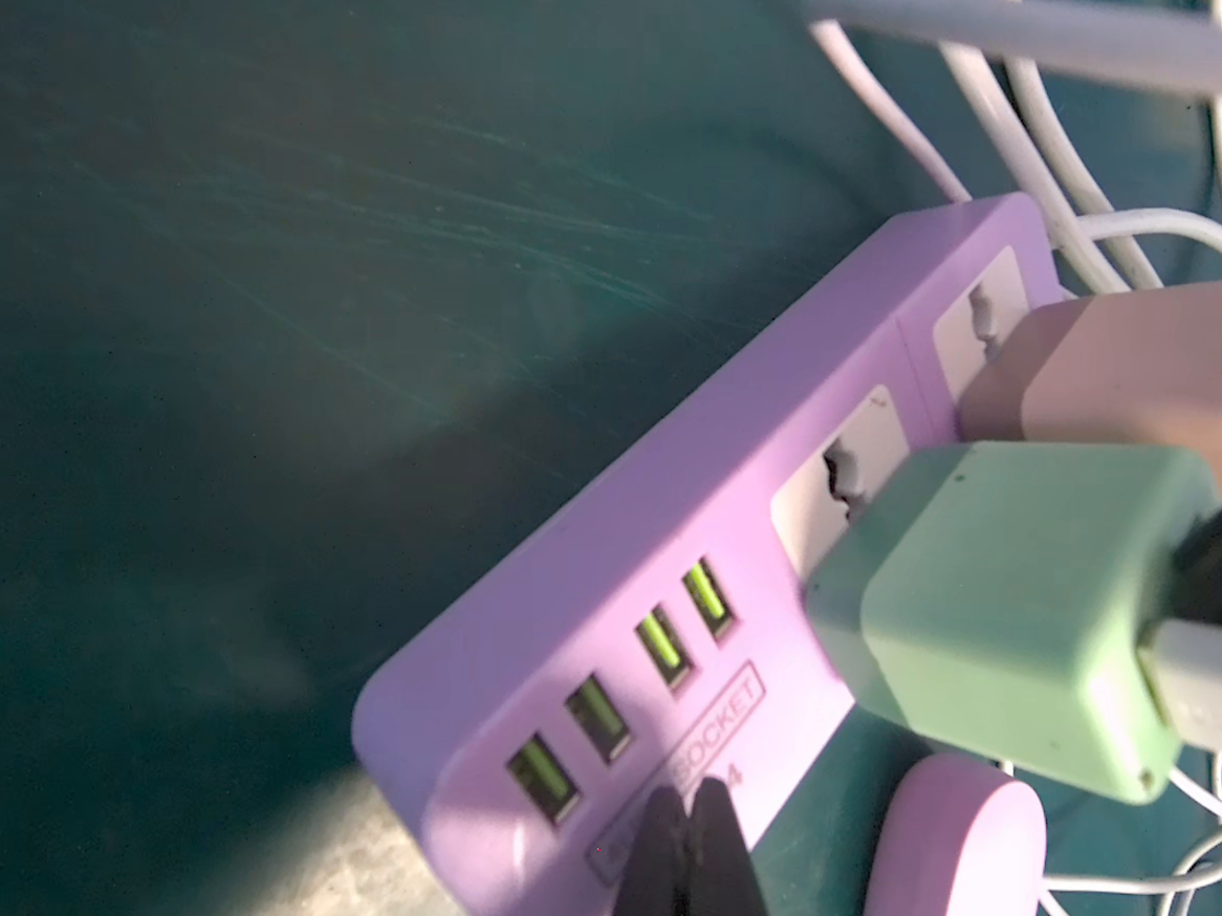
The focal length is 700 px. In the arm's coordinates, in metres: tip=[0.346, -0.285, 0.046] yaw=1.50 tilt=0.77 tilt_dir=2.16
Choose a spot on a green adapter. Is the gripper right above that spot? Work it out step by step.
Green adapter: at (1004, 606)
Spot straight below the gripper: (674, 785)
Offset right in the picture ~ 0.033 m
Offset up in the picture ~ 0.024 m
Picture right, in the arm's axes = (cos(yaw), sin(yaw)) = (cos(1.50), sin(1.50)) = (0.071, 0.997)
Picture up, in the arm's axes = (-sin(yaw), cos(yaw)) = (-0.997, 0.071)
Move = offset right * picture right + offset up * picture up = 0.033 * (0.071, 0.997) + 0.024 * (-0.997, 0.071) = (-0.022, 0.035) m
New position = tip + move = (0.346, -0.285) + (-0.022, 0.035) = (0.324, -0.250) m
Length of the move = sqrt((-0.022)**2 + 0.035**2) = 0.041 m
Lined up (within 0.02 m)? 0.041 >= 0.02, so no
